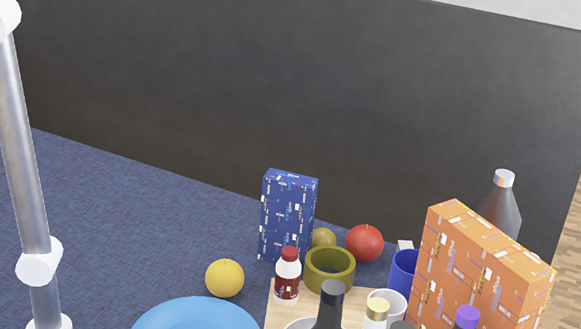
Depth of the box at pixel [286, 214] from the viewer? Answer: Roughly 1.30 metres from the viewpoint.
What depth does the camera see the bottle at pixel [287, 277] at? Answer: Estimated at 1.23 metres.
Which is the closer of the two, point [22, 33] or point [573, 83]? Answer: It looks like point [573, 83] is nearer.
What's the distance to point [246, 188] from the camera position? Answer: Roughly 1.80 metres.
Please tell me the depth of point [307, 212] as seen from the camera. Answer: Somewhere near 1.29 metres.
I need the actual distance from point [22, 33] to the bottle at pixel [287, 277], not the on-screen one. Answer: Looks like 1.12 metres.
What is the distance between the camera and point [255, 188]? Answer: Roughly 1.79 metres from the viewpoint.
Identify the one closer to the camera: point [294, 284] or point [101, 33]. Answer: Pretty sure it's point [294, 284].
